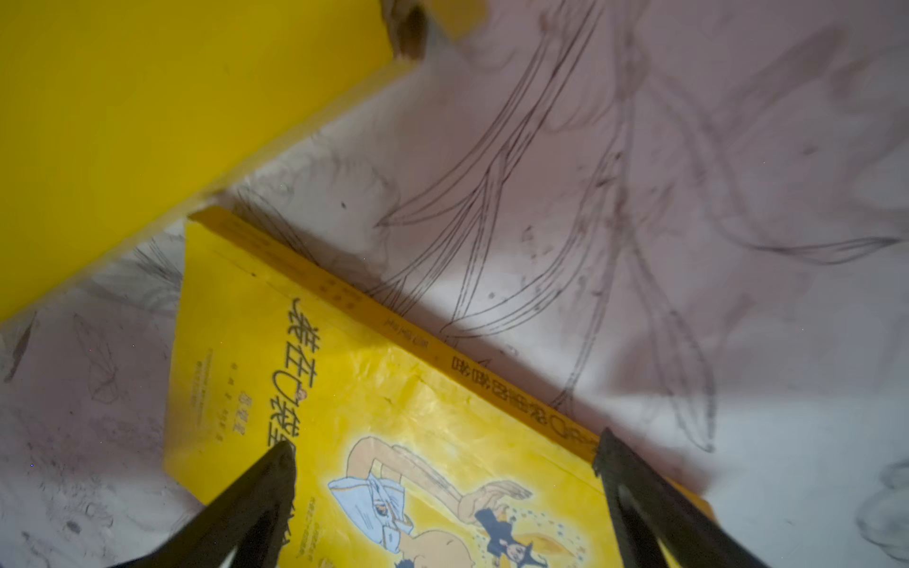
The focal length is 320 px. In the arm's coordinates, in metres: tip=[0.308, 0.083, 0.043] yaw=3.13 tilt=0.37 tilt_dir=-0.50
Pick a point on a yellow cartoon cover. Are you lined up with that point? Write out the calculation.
Yellow cartoon cover: pixel (446, 474)
Where the gripper would land: (460, 412)
Error right in the picture ~ -0.006 m
Error up in the picture ~ -0.026 m
Picture right, in the arm's axes = (cos(yaw), sin(yaw)) = (cos(3.13), sin(3.13)) = (-1.000, 0.012)
Picture up, in the arm's axes = (-sin(yaw), cos(yaw)) = (-0.012, -1.000)
Move = error right * picture right + error up * picture up = -0.006 * (-1.000, 0.012) + (-0.026) * (-0.012, -1.000) = (0.006, 0.026) m
Goal = tip + move = (0.308, 0.083) + (0.006, 0.026) = (0.314, 0.109) m
Distance to move = sqrt(0.006**2 + 0.026**2) = 0.027 m
Lined up (within 0.02 m)? 0.027 >= 0.02, so no
